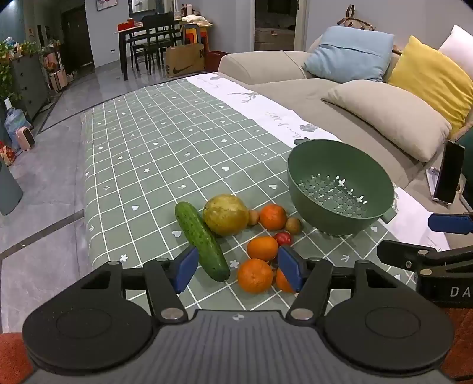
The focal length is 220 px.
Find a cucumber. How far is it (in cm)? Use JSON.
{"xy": [201, 240], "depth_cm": 29.8}
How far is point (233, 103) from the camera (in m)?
0.69
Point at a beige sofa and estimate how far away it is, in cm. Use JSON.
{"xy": [300, 101], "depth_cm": 71.5}
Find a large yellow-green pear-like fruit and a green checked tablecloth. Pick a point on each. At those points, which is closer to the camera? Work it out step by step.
Large yellow-green pear-like fruit: pixel (226, 214), depth ~ 30.3 cm
Green checked tablecloth: pixel (153, 154), depth ~ 49.4 cm
Depths: 30.3 < 49.4
Answer: large yellow-green pear-like fruit
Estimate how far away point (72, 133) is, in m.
1.48
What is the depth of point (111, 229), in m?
0.34
